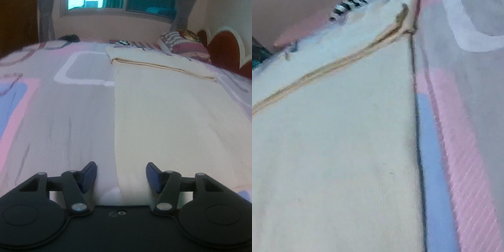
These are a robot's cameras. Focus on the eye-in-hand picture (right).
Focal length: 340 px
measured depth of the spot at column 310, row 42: 25.7 inches
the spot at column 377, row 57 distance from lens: 16.4 inches
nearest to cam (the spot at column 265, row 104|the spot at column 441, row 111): The spot at column 441, row 111
